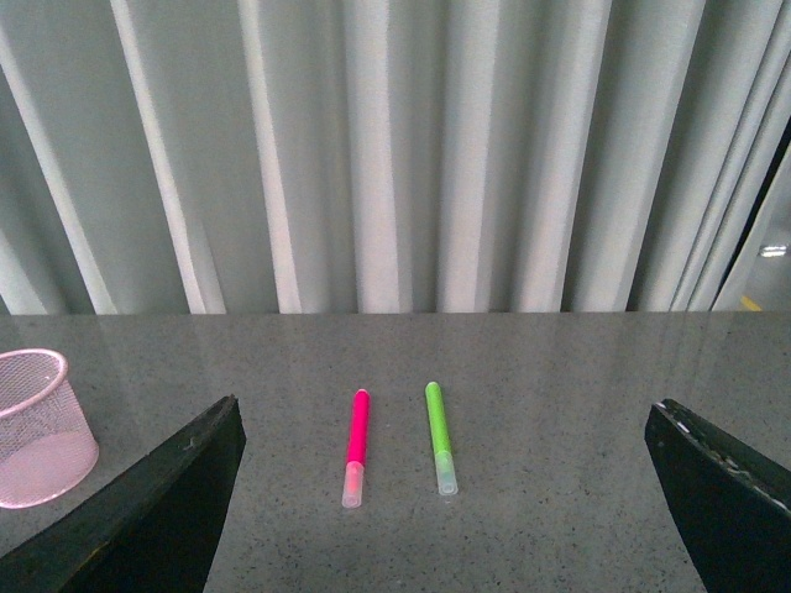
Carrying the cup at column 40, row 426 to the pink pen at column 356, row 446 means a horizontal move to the right in the frame.
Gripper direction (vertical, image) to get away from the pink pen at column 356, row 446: up.
